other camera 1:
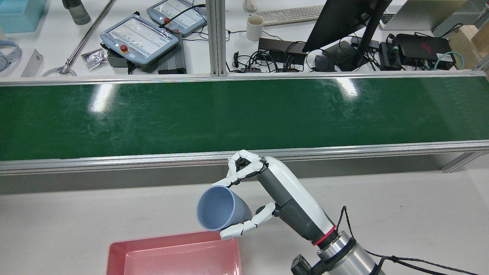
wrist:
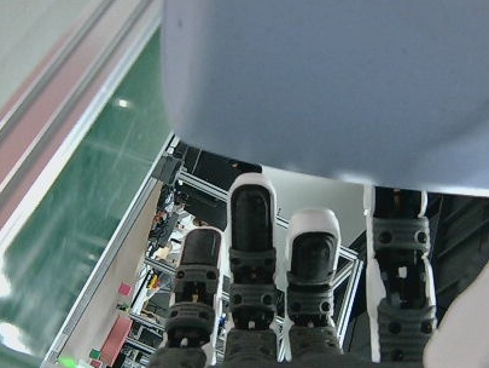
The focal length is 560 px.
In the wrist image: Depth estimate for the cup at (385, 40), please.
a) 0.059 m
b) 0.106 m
b)
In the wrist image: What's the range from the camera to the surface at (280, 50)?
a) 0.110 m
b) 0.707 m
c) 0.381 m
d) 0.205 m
a)
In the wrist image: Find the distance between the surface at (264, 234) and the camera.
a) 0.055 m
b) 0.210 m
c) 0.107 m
b)
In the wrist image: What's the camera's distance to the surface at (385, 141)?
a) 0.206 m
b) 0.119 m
b)
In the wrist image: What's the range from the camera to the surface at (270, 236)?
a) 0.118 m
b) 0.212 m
b)
